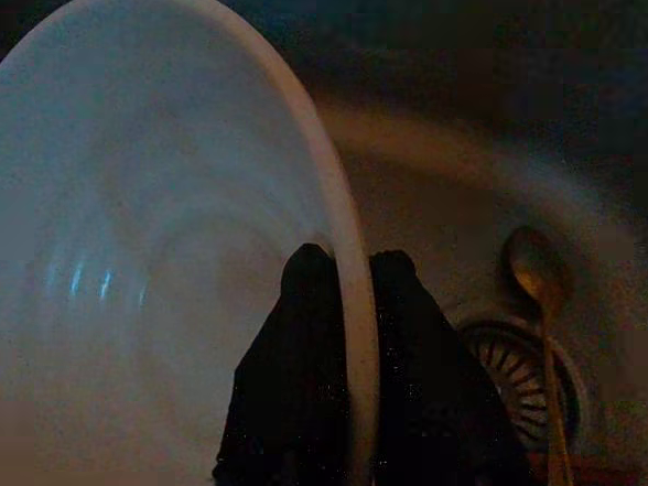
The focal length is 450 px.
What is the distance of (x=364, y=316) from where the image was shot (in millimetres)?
68

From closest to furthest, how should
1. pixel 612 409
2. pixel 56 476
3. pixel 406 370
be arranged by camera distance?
pixel 406 370 < pixel 56 476 < pixel 612 409

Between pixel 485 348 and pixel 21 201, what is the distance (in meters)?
0.241

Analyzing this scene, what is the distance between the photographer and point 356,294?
6.8 cm

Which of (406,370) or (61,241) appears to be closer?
(406,370)

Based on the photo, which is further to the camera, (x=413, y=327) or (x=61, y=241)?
(x=61, y=241)

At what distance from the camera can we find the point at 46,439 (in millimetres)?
143

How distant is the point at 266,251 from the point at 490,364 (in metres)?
0.189

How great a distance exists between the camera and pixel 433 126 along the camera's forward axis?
0.291 metres

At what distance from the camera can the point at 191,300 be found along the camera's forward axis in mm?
141

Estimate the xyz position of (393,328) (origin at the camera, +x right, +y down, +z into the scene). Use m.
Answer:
(0.011, 0.013, 0.068)

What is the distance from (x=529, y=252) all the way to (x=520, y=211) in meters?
0.029

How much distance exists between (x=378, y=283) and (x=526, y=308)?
0.760 ft

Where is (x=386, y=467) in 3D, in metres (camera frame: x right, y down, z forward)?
(0.009, 0.032, 0.062)

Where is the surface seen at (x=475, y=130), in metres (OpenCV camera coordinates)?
(0.099, -0.074, 0.288)

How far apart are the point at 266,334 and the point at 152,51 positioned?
0.262ft

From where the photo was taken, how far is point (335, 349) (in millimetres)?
68

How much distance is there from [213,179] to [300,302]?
0.228ft

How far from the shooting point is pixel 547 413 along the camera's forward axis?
24.8 centimetres

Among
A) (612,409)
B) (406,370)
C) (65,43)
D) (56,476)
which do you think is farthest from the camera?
(612,409)

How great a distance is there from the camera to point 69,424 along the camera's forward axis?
0.475ft

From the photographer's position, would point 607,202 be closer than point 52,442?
No

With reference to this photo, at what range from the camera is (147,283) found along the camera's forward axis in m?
0.147
